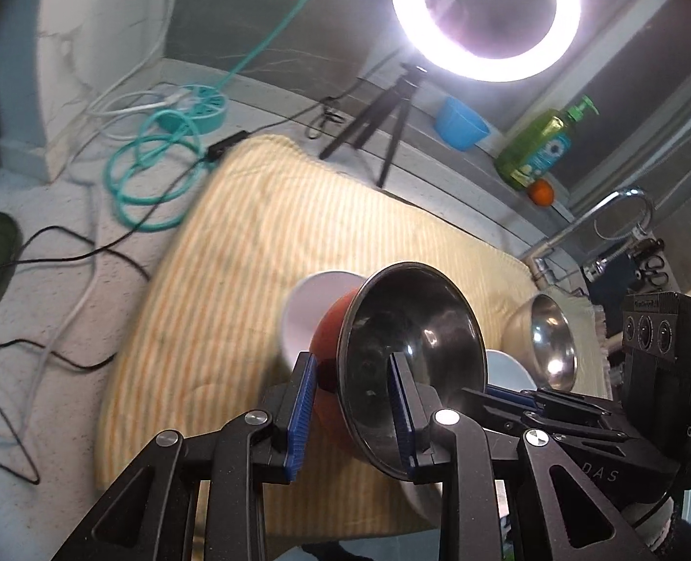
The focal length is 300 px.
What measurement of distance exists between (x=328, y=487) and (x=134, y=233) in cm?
30.9

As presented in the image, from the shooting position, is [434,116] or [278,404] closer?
[278,404]

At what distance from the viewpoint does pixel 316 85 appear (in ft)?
1.415

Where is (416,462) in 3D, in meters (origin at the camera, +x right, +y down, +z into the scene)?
(0.018, 0.047, 0.066)

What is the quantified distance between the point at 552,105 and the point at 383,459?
0.735 metres

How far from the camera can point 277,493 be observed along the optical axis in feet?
0.617

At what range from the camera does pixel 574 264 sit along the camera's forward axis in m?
0.714

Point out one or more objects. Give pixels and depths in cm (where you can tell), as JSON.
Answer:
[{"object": "orange", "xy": [541, 193], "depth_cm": 58.4}, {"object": "steel bowl", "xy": [551, 345], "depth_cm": 36.0}, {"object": "green soap bottle", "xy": [541, 146], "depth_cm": 47.1}, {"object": "ring light", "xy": [485, 12]}, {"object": "blue bowl", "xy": [460, 124], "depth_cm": 46.9}, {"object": "faucet", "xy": [593, 209], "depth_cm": 39.0}]

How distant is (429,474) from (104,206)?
0.376 m

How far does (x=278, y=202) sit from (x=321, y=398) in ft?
0.828

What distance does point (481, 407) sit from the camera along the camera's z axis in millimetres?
145

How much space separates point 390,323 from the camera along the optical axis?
0.582 feet

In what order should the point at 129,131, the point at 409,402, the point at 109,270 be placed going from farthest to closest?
1. the point at 129,131
2. the point at 109,270
3. the point at 409,402

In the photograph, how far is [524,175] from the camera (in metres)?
0.536

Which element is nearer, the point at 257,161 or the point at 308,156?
the point at 257,161

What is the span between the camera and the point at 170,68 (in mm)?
371

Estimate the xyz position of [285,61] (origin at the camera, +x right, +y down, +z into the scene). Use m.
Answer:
(-0.102, -0.362, 0.393)

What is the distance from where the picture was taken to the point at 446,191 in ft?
1.895
